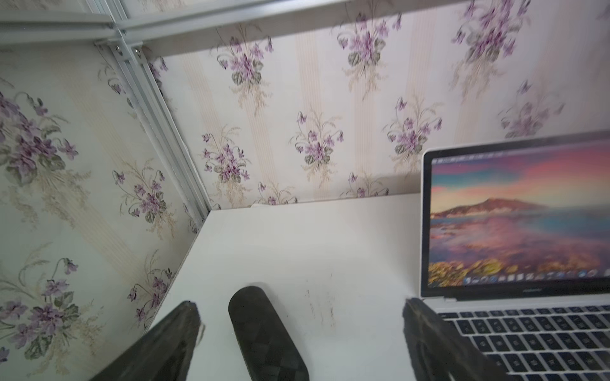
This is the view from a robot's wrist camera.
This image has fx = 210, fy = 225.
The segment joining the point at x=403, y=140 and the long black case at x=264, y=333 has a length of 437 millimeters.
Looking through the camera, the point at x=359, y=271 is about 370 millimeters away.
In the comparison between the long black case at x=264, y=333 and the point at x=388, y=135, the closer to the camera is the long black case at x=264, y=333.
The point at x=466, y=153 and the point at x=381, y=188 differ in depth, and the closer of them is the point at x=466, y=153.
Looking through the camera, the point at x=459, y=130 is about 456 millimeters away.
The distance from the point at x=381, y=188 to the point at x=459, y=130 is 196 millimeters.
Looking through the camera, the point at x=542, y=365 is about 240 millimeters away.
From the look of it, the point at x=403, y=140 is 477 millimeters from the camera.
